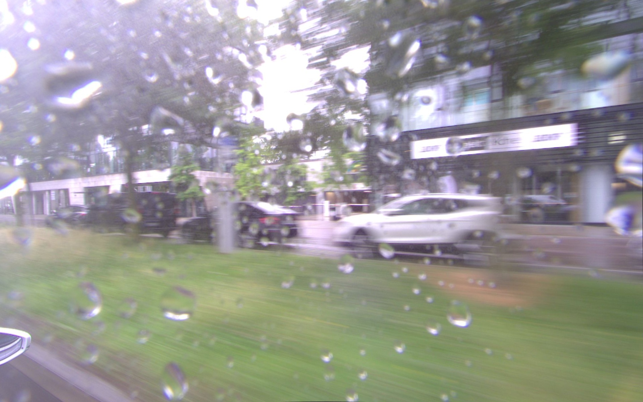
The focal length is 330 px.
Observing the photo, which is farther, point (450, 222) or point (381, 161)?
point (381, 161)

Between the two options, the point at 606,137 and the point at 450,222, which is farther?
the point at 606,137

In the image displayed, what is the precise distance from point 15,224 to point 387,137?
19.4m

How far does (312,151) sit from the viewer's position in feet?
19.9

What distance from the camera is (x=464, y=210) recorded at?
7.29 meters

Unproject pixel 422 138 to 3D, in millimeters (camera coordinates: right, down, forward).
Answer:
(5641, -3720, 18523)

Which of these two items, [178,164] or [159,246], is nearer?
[159,246]

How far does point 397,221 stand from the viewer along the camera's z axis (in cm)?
786

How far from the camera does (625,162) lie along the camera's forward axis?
14033 millimetres

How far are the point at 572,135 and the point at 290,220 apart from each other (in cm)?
1302

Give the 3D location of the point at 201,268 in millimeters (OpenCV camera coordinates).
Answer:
(-2446, 1201, 6696)

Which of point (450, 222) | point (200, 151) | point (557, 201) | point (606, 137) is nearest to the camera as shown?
point (450, 222)

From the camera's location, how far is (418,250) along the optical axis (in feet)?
24.5

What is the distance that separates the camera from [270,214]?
33.1 feet

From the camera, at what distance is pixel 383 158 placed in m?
19.8

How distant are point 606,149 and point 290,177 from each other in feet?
73.2

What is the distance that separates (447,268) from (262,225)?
5.51 meters

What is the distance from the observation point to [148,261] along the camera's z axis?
7.93m

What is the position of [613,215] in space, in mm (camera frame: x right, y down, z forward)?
(12670, 347, 14276)

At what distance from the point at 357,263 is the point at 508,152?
342 centimetres

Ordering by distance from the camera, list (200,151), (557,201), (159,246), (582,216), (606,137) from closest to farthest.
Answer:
(200,151) < (159,246) < (606,137) < (582,216) < (557,201)

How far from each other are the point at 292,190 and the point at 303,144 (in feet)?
79.0

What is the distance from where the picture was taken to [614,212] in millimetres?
14299
